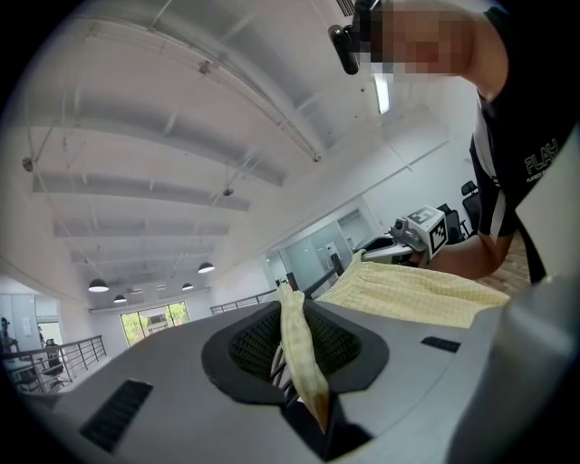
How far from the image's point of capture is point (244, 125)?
1.897 metres

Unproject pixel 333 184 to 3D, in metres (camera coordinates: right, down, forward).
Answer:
(1.013, -1.142, 3.009)

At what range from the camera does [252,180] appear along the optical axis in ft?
10.453

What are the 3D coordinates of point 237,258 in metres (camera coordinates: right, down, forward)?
(-1.948, 0.945, 4.855)

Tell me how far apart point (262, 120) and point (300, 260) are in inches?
196.70

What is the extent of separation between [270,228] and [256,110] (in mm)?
2978

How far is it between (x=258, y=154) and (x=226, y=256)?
414.8cm

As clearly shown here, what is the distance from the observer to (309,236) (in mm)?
5504

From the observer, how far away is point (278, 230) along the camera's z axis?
3898 mm

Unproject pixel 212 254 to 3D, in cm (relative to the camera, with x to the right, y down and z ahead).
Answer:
(-346.9, 93.2, 559.6)

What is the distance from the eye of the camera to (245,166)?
2.649m

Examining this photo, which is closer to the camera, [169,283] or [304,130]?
[304,130]

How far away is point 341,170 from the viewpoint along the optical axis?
288.3cm

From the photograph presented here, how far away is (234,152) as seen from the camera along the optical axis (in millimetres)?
2334

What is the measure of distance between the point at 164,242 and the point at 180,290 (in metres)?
3.095

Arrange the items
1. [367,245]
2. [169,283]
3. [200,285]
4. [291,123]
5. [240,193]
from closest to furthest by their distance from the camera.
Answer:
[367,245] < [291,123] < [240,193] < [169,283] < [200,285]

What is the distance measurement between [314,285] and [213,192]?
3108mm

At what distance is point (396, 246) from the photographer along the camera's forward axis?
0.689 feet

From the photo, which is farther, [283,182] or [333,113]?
[283,182]

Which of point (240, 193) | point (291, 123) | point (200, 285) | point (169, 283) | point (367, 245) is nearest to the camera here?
point (367, 245)

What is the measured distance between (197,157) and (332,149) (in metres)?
2.900

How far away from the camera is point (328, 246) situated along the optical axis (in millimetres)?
5033
